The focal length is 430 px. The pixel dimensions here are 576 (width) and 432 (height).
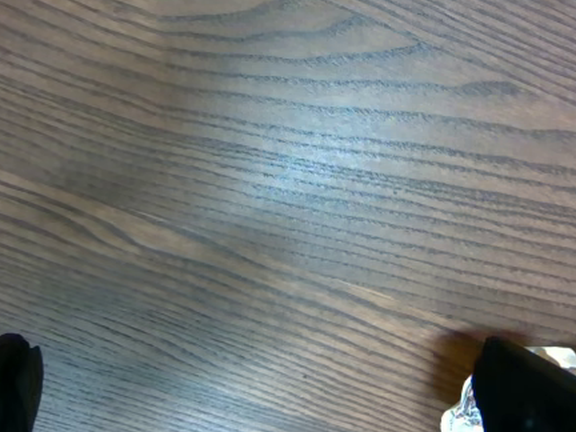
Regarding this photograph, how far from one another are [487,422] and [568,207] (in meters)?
0.180

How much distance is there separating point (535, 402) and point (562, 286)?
187 millimetres

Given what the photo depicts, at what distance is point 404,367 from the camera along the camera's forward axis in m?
0.229

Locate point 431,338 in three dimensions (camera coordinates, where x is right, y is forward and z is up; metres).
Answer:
(0.072, 0.230, -0.062)

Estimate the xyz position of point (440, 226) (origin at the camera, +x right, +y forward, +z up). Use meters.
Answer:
(0.075, 0.223, -0.005)

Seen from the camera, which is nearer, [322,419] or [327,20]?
[327,20]

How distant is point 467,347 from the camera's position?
23.4cm

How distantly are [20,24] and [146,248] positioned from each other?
0.370 ft

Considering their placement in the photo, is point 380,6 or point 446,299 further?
point 446,299

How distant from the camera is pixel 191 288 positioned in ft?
0.668

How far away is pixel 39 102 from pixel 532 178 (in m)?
0.239

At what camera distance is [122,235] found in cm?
19.4

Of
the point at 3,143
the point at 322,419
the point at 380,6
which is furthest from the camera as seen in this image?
the point at 322,419

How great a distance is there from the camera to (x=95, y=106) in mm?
185

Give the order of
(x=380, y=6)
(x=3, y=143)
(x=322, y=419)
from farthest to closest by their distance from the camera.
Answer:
1. (x=322, y=419)
2. (x=380, y=6)
3. (x=3, y=143)

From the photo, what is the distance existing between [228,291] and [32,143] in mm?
112

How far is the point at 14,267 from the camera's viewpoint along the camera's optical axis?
0.187 metres

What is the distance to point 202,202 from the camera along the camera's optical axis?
7.85 inches

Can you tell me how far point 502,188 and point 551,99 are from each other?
0.163 feet

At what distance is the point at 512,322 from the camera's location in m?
0.237

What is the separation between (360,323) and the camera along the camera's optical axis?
222 millimetres

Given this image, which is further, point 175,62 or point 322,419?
point 322,419

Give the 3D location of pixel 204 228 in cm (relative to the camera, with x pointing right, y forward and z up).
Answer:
(-4.0, 20.1, -0.6)
